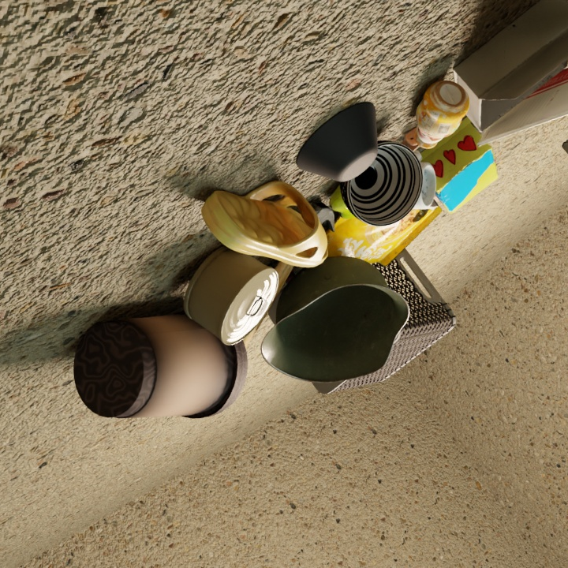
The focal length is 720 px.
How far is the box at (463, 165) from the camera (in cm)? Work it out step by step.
Opposite edges: (436, 192), (492, 149)
Physical span ≈ 12.6 cm
Span in pixels = √((492 - 436)² + (192 - 149)²) = 71 px
Depth = focal length · physical span / span in pixels = 720 · 12.6 / 71 = 127.8 cm
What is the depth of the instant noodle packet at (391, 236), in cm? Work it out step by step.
Opposite edges: (327, 233), (427, 227)
Physical span ≈ 17.6 cm
Span in pixels = √((427 - 327)² + (233 - 227)²) = 100 px
Depth = focal length · physical span / span in pixels = 720 · 17.6 / 100 = 126.7 cm
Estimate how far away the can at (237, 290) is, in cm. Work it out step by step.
Opposite edges: (254, 257), (206, 329)
Physical span ≈ 12.4 cm
Span in pixels = √((254 - 206)² + (329 - 257)²) = 87 px
Depth = focal length · physical span / span in pixels = 720 · 12.4 / 87 = 102.6 cm
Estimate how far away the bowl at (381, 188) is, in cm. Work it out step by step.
Opposite edges: (416, 155), (356, 218)
Physical span ≈ 12.4 cm
Span in pixels = √((416 - 356)² + (218 - 155)²) = 87 px
Depth = focal length · physical span / span in pixels = 720 · 12.4 / 87 = 102.6 cm
